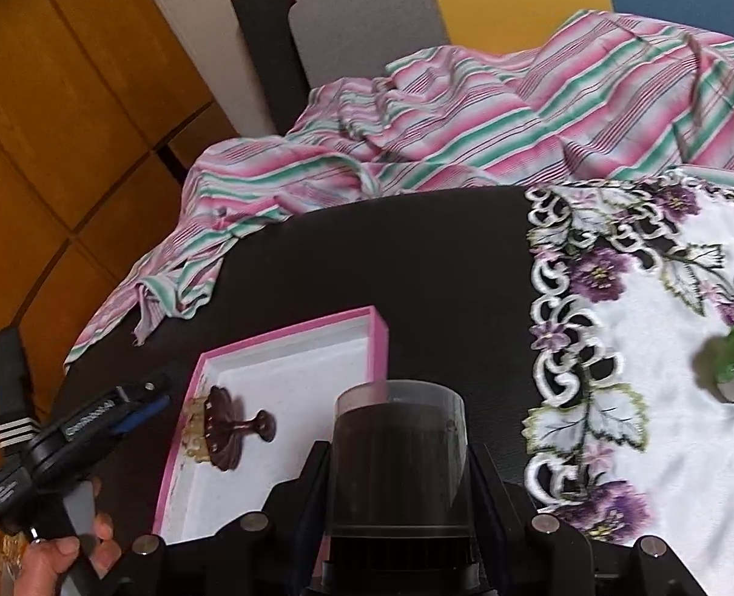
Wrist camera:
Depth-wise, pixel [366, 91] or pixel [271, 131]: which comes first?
pixel [366, 91]
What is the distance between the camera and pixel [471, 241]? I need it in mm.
332
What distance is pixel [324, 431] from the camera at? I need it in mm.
254
